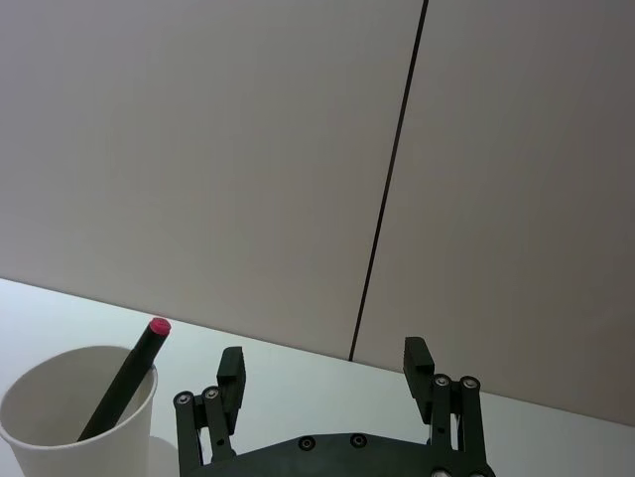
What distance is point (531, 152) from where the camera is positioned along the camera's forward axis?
0.336 meters

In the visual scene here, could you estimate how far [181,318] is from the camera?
47.9 cm

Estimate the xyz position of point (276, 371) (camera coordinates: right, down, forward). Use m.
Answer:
(-0.043, 0.145, 0.427)

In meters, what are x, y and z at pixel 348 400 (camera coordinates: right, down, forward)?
(0.034, 0.168, 0.405)

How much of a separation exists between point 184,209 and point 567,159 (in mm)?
370

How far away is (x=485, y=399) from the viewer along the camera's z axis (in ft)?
1.414

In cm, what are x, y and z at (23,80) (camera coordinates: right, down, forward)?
(-30.1, -16.2, 39.8)

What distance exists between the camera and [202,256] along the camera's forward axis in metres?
0.440

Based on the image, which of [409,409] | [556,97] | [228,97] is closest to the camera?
[556,97]

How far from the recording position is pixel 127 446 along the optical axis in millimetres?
237

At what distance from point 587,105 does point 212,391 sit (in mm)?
351

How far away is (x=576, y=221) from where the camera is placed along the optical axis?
1.145 ft

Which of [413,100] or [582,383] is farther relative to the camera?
[582,383]

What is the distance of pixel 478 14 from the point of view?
0.306m

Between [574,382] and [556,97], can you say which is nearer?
[556,97]

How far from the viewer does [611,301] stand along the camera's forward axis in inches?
14.55

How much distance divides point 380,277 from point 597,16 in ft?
0.916

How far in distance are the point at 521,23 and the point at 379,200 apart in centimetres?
18.1

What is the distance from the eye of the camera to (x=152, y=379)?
26.0 cm

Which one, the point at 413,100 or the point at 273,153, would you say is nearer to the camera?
the point at 413,100

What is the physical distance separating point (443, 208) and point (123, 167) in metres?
0.332

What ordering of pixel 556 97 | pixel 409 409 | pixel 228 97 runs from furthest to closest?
1. pixel 409 409
2. pixel 228 97
3. pixel 556 97

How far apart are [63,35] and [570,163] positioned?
481 mm
